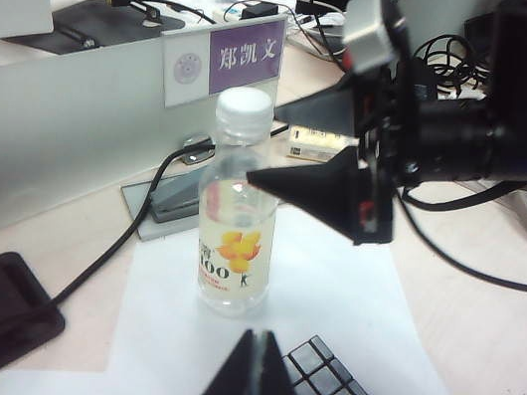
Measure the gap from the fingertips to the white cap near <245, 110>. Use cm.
about 22.6 cm

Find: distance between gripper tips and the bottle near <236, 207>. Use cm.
about 24.7 cm

